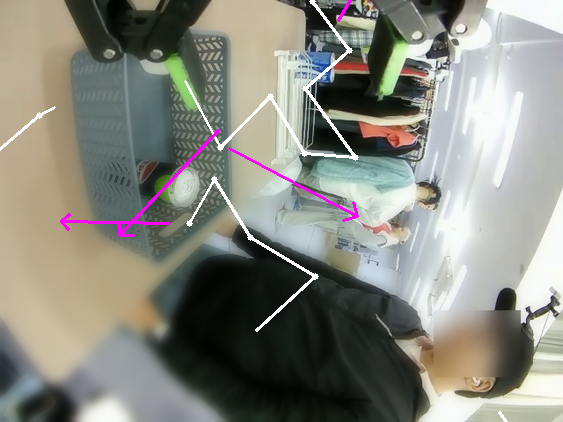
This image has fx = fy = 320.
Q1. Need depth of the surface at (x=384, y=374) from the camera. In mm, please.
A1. 553

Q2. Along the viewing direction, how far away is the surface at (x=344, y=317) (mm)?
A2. 628

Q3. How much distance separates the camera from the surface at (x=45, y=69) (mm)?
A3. 302

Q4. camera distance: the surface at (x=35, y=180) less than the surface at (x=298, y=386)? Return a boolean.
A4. True

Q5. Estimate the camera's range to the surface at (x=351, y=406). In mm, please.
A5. 521

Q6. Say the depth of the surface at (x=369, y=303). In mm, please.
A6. 679

